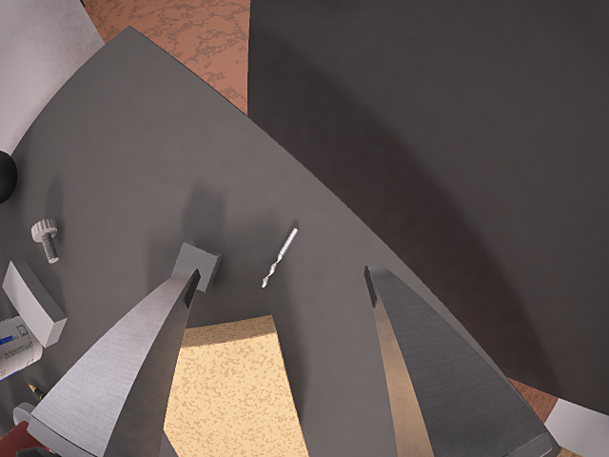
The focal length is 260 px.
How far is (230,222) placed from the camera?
20.3cm

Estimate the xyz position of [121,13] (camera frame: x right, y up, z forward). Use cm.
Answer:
(-124.3, 145.7, 96.6)

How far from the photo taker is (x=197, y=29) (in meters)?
1.072

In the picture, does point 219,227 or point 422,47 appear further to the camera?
point 422,47

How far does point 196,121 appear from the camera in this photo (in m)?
0.202

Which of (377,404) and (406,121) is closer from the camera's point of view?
(377,404)

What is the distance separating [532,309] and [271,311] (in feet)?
2.215

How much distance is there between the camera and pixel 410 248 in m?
0.753

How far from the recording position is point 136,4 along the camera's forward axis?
99.0cm

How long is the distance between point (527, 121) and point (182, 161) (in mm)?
380

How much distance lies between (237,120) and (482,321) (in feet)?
3.250

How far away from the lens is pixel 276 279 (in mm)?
207

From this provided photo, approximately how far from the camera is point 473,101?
9.80 inches

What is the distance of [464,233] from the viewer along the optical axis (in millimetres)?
482

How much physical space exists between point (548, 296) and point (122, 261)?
735 mm

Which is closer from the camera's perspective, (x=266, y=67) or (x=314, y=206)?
(x=314, y=206)

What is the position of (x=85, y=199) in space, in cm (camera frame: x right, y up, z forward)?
(-20.4, 2.7, 17.5)
